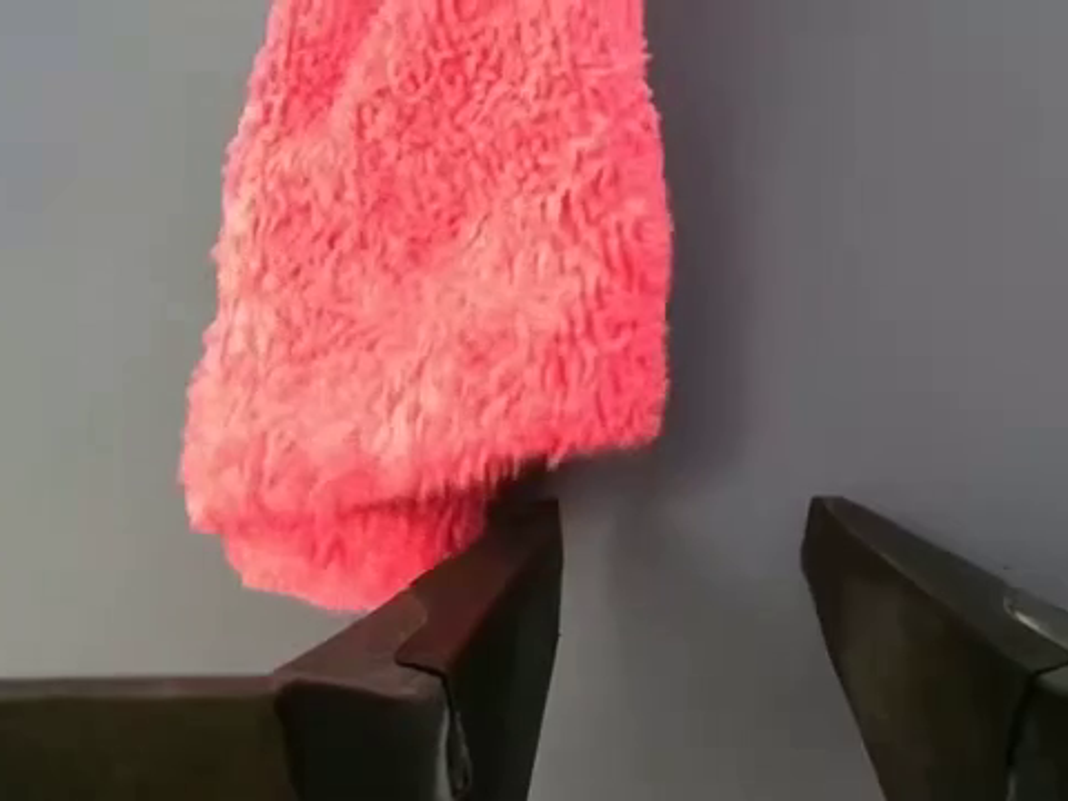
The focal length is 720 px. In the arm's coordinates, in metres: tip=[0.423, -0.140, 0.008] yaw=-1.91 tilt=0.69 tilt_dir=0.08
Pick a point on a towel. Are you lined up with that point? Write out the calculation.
Towel: at (495, 352)
Spot straight below the gripper: (690, 535)
Error right in the image ~ -0.020 m
Error up in the image ~ 0.024 m
Image right, in the arm's axes = (cos(yaw), sin(yaw)) = (cos(-1.91), sin(-1.91)) = (-0.333, -0.943)
Image up, in the arm's axes = (-sin(yaw), cos(yaw)) = (0.943, -0.333)
Move = error right * image right + error up * image up = -0.020 * (-0.333, -0.943) + 0.024 * (0.943, -0.333) = (0.029, 0.011) m
Target = tip + move = (0.423, -0.140) + (0.029, 0.011) = (0.452, -0.129) m
Distance to move = sqrt(0.029**2 + 0.011**2) = 0.031 m
Lined up (within 0.02 m)? 0.031 >= 0.02, so no
